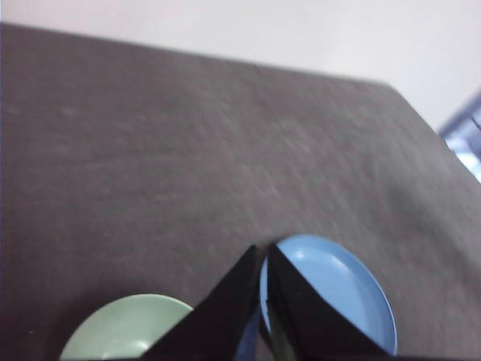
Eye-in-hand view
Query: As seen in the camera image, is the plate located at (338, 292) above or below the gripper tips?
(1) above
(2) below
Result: (2) below
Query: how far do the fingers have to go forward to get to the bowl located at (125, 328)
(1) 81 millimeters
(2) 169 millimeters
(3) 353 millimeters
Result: (2) 169 millimeters
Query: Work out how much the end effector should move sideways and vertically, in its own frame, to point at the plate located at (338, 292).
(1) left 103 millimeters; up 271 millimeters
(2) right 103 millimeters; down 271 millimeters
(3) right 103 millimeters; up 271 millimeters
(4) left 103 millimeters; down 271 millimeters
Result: (2) right 103 millimeters; down 271 millimeters
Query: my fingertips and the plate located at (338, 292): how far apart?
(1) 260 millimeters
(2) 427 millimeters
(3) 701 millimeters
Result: (2) 427 millimeters
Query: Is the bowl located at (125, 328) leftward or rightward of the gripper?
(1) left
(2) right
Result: (1) left
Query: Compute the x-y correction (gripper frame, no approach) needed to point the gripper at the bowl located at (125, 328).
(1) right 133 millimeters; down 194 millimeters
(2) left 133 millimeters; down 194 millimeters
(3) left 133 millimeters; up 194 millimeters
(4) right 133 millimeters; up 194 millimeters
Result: (2) left 133 millimeters; down 194 millimeters
